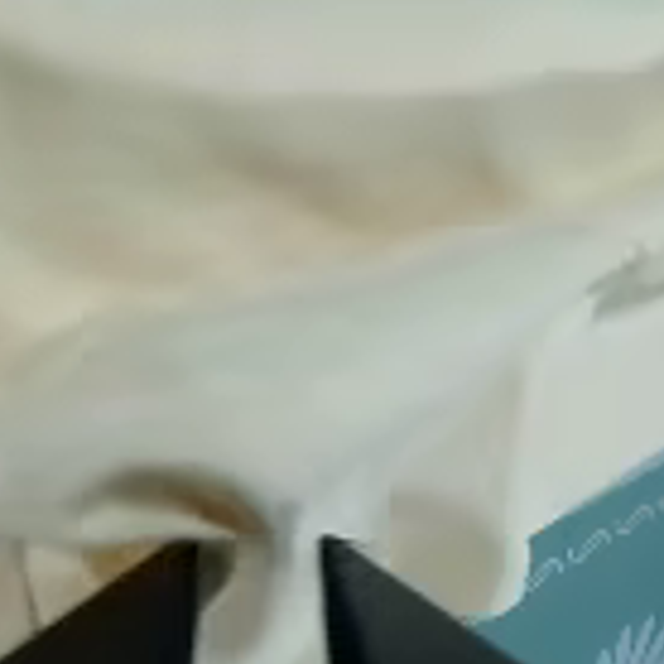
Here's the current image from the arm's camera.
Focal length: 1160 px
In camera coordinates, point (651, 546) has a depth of 46.6 cm.
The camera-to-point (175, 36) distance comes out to 22.0 cm.
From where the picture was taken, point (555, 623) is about 41.7 cm away.
